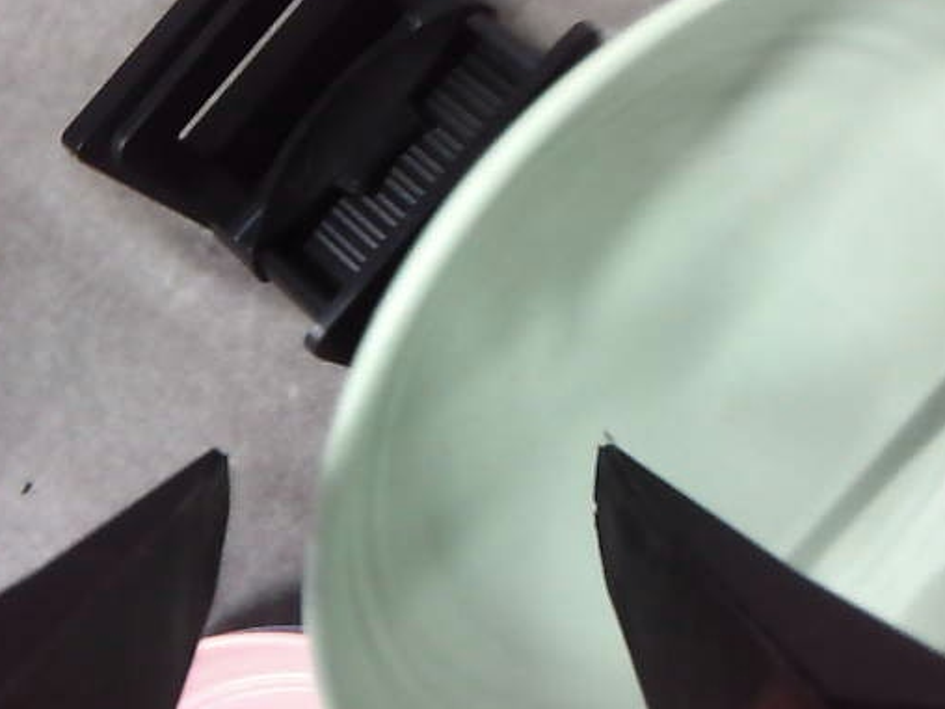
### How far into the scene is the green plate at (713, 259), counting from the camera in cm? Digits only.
16.1

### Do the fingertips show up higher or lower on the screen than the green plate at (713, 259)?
lower

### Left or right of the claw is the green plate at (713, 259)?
right

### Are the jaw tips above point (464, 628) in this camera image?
yes

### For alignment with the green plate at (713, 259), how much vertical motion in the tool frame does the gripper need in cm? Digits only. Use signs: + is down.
-1.7

